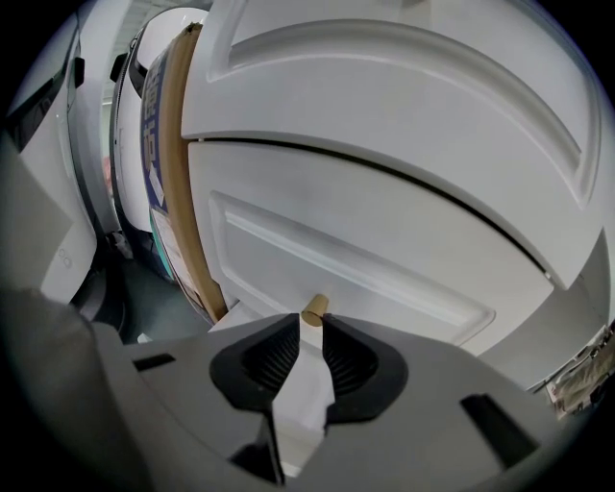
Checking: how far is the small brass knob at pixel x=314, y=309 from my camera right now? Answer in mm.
Close to 114 millimetres.
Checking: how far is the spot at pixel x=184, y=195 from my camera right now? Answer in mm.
Close to 146 millimetres.
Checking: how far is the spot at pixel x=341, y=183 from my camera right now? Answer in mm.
Close to 71 millimetres.
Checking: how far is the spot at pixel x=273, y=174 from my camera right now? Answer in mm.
Close to 85 millimetres.
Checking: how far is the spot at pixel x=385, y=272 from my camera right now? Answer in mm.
Close to 87 millimetres.
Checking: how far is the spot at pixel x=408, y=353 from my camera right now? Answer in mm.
Close to 51 millimetres.
